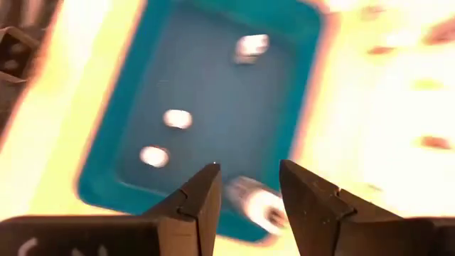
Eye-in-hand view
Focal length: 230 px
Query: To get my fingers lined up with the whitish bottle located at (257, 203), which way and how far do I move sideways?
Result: Close to 1.2 cm to the right.
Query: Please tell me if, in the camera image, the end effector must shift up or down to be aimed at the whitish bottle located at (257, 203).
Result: Looks like down.
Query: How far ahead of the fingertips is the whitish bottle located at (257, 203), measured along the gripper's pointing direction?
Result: It's 6.0 cm.
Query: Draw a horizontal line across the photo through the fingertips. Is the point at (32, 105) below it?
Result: No.
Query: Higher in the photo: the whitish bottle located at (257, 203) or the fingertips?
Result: The fingertips are higher in the photo.
